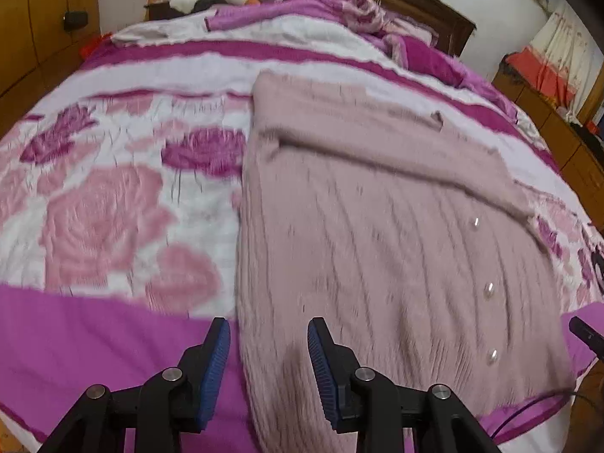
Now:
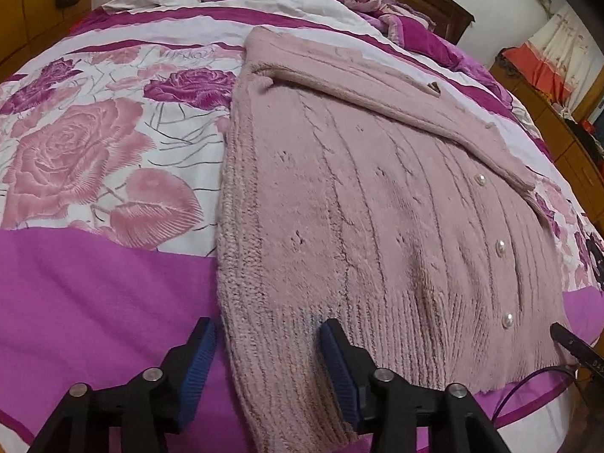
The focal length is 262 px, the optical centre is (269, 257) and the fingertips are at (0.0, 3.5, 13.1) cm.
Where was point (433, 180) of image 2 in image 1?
[425, 232]
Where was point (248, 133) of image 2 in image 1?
[258, 210]
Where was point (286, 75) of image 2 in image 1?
[291, 137]
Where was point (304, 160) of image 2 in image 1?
[307, 232]
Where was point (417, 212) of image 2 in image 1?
[406, 271]
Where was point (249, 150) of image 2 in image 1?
[260, 227]
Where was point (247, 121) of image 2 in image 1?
[257, 196]
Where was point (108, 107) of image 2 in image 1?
[130, 173]
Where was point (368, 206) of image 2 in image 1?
[361, 271]
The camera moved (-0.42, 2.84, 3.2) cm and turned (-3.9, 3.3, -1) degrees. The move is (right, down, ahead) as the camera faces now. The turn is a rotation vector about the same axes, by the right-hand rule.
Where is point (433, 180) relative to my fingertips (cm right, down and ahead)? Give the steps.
In image 1: (425, 232)
Lens distortion: too large to triangulate
Estimated depth ≈ 16.8 cm
Right of the camera ≈ 12.8 cm
Down from the camera ≈ -6.0 cm
Offset = (right, down, depth) - fingertips = (12.8, -6.0, 16.8) - (0.0, 3.5, 13.1) = (12.8, -9.5, 3.7) cm
Between the fingers? no
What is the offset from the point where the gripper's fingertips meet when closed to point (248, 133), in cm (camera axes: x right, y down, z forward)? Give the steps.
In image 1: (258, 210)
Lens distortion: too large to triangulate
Estimated depth ≈ 14.3 cm
Right of the camera ≈ -1.2 cm
Down from the camera ≈ -7.4 cm
Offset = (right, down, depth) - fingertips = (-1.2, -7.4, 14.3) - (0.0, 3.5, 13.1) = (-1.2, -10.9, 1.2) cm
Between the fingers? no
